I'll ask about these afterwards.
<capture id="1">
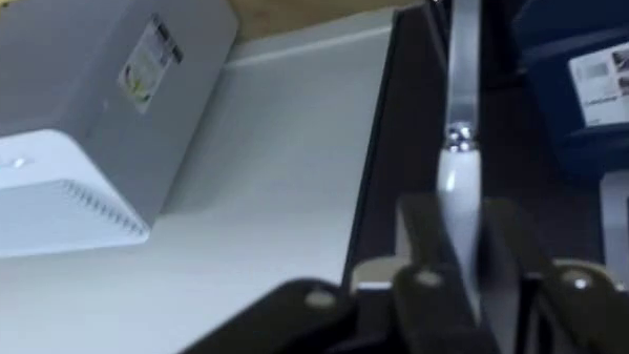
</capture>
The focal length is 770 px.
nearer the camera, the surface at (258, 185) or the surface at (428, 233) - the surface at (428, 233)
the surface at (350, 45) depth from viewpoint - 1333 millimeters
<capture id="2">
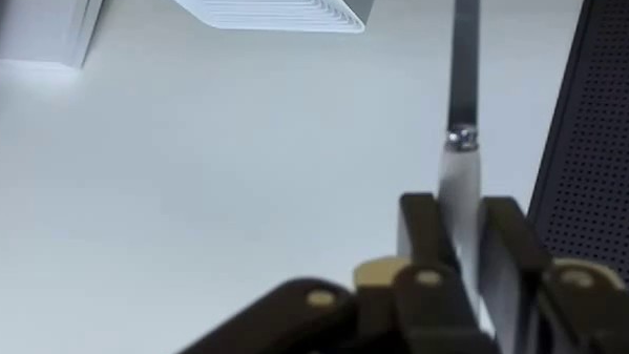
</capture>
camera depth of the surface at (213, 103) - 1362 millimeters
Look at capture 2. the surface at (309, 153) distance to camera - 1196 millimeters
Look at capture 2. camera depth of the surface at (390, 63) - 1166 millimeters
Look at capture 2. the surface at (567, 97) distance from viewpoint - 983 millimeters
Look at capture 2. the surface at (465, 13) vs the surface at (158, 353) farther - the surface at (158, 353)
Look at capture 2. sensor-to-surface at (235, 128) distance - 1310 millimeters
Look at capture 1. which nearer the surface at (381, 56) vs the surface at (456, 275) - the surface at (456, 275)
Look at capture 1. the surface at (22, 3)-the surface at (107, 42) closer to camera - the surface at (107, 42)
